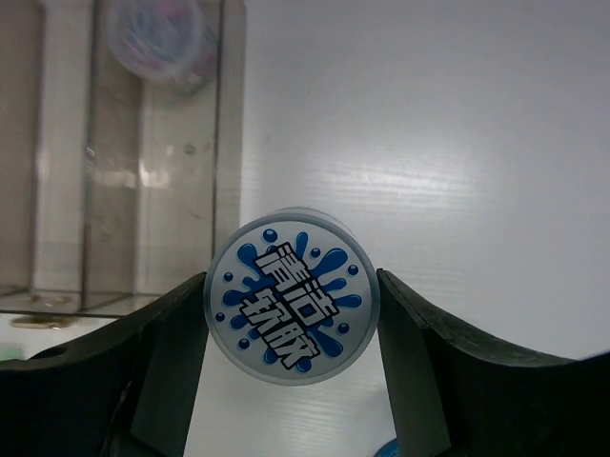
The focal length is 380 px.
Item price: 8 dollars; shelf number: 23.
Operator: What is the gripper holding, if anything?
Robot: A round container with a white and blue lid
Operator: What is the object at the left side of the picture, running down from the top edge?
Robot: An open box with a divider
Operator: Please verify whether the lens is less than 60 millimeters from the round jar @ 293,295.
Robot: no
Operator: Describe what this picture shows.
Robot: A black gripper has a round container with a blue splash design and Chinese characters on its lid, above a pale surface beside an open divided box.
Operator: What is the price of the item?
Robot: The item costs 8 dollars.
